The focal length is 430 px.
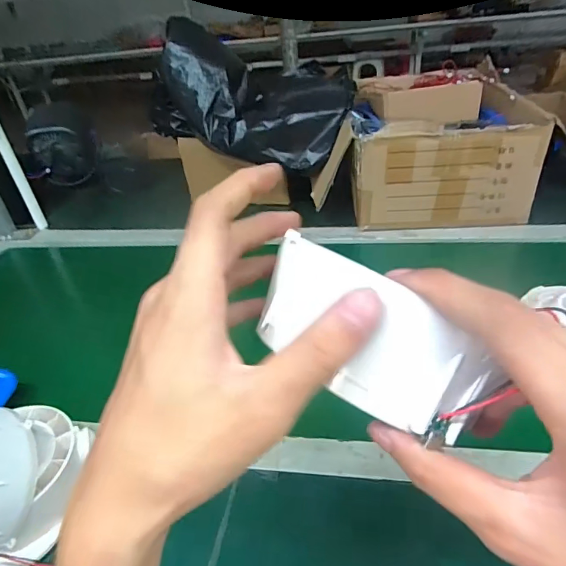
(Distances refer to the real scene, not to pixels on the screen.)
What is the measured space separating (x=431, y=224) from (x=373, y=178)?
5.20 inches

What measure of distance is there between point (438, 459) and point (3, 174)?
919 mm

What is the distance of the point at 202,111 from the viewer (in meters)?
0.717

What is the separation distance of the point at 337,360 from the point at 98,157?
1.112 meters

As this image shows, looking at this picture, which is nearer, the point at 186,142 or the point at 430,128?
the point at 430,128

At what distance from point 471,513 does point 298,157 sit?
670 mm

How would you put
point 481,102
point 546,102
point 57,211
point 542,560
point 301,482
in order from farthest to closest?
point 546,102 → point 57,211 → point 481,102 → point 301,482 → point 542,560

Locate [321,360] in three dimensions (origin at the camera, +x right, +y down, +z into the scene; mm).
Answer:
(13, 27, 149)

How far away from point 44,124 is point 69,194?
6.50 inches

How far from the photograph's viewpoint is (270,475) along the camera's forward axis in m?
0.409

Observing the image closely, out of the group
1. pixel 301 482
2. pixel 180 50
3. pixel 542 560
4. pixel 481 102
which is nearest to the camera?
pixel 542 560

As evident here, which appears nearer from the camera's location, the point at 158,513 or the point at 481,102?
the point at 158,513

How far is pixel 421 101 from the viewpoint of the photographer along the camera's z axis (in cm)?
77.3

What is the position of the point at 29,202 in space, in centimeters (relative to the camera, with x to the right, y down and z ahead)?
(-49.5, -15.7, 84.3)

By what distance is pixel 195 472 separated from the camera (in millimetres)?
148

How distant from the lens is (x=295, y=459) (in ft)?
1.373

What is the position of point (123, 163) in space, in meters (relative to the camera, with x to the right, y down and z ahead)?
(-0.425, -0.318, 1.149)

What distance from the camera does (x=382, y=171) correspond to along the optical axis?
686 mm

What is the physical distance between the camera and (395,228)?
0.737 meters

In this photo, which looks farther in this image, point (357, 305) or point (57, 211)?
point (57, 211)

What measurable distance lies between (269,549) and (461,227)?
0.589 metres

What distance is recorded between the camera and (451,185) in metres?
0.696

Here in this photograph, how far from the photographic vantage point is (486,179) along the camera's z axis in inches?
27.13
